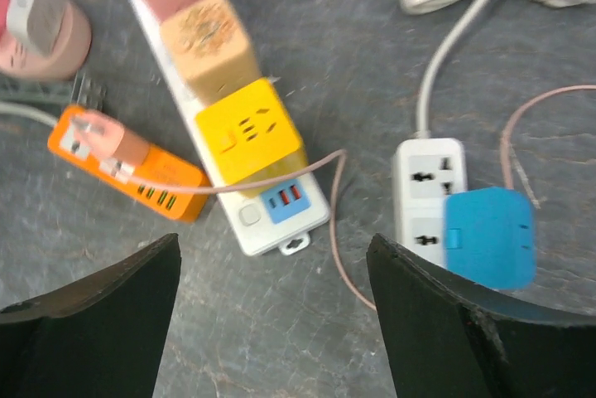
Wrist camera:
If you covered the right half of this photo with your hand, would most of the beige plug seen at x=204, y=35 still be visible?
Yes
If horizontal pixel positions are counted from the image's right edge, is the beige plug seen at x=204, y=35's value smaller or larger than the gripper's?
Larger
